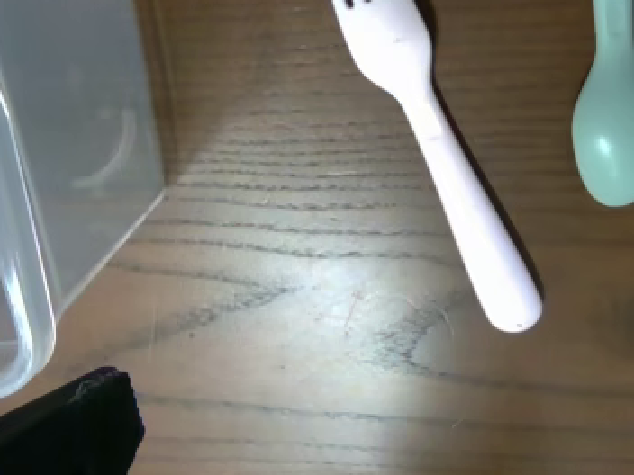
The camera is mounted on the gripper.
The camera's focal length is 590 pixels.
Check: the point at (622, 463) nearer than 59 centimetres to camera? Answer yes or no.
Yes
